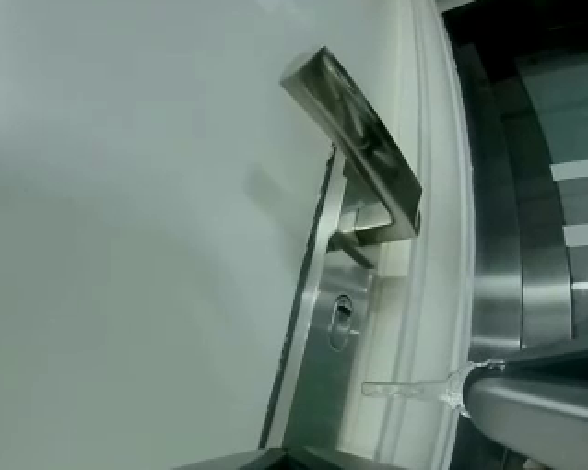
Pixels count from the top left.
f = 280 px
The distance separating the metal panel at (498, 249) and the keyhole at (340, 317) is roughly 43.6 cm.
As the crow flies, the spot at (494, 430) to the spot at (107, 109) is 21.0 cm.
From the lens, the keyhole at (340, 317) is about 18.2 cm away.
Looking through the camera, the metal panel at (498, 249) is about 45.1 cm away.
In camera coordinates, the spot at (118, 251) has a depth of 10.6 cm.
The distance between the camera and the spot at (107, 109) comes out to 11.4 cm.
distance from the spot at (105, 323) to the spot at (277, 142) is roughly 14.6 cm
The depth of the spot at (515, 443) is 6.6 cm.
